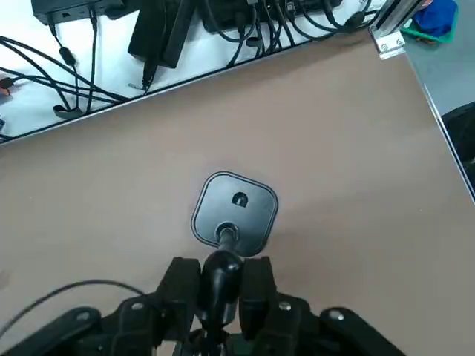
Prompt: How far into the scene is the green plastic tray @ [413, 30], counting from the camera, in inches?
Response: 53.6 inches

